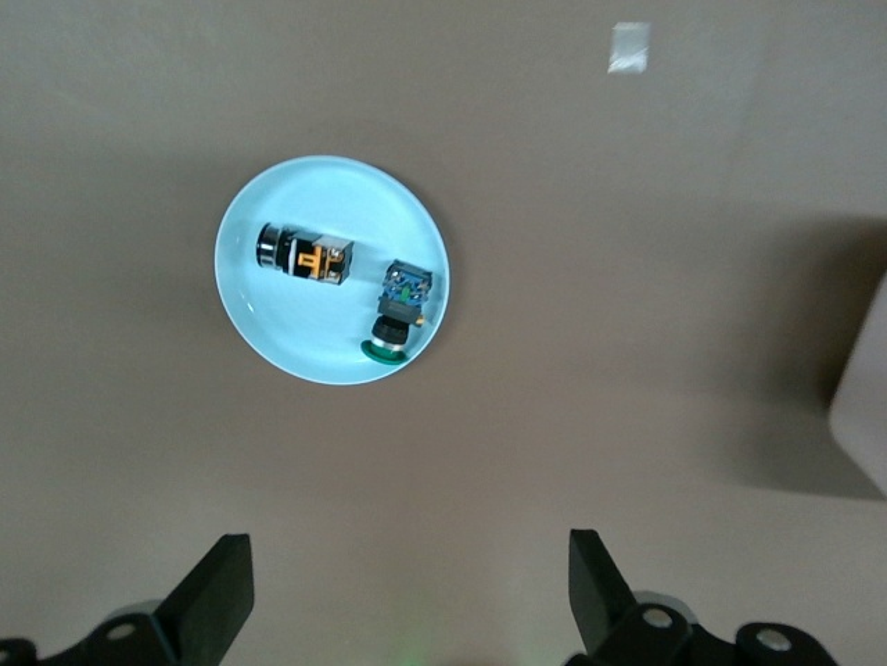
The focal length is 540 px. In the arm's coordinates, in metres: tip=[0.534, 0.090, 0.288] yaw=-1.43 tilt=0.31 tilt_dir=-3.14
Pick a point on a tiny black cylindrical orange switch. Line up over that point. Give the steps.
Tiny black cylindrical orange switch: at (304, 257)
Spot straight below the gripper: (448, 282)
Error right in the image ≈ -0.107 m
Error up in the image ≈ 0.025 m
Image right, in the arm's axes = (cos(yaw), sin(yaw)) = (cos(-1.43), sin(-1.43)) = (0.140, -0.990)
Image up, in the arm's axes = (-sin(yaw), cos(yaw)) = (0.990, 0.140)
Move = error right * image right + error up * image up = -0.107 * (0.140, -0.990) + 0.025 * (0.990, 0.140) = (0.010, 0.109) m
Goal = tip + move = (0.534, 0.090) + (0.010, 0.109) = (0.544, 0.199) m
Length of the move = sqrt(0.010^2 + 0.109^2) = 0.109 m
Lined up before the move (within 0.02 m)? 0.109 >= 0.02, so no
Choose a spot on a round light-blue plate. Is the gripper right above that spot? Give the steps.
Round light-blue plate: at (277, 340)
Spot straight below the gripper: (448, 282)
Error right in the image ≈ -0.146 m
Error up in the image ≈ -0.053 m
Image right, in the arm's axes = (cos(yaw), sin(yaw)) = (cos(-1.43), sin(-1.43)) = (0.140, -0.990)
Image up, in the arm's axes = (-sin(yaw), cos(yaw)) = (0.990, 0.140)
Move = error right * image right + error up * image up = -0.146 * (0.140, -0.990) + (-0.053) * (0.990, 0.140) = (-0.073, 0.137) m
Goal = tip + move = (0.534, 0.090) + (-0.073, 0.137) = (0.461, 0.227) m
Length of the move = sqrt((-0.073)^2 + 0.137^2) = 0.155 m
Lined up (within 0.02 m)? 0.155 >= 0.02, so no
